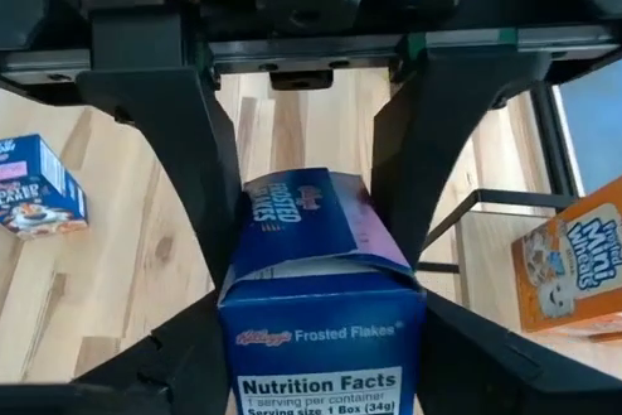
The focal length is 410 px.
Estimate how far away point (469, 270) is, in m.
0.317
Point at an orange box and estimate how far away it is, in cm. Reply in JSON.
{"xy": [596, 260], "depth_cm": 23.8}
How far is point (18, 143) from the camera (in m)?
0.361
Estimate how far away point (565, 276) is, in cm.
26.0
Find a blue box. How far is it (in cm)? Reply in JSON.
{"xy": [321, 298], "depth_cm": 8.1}
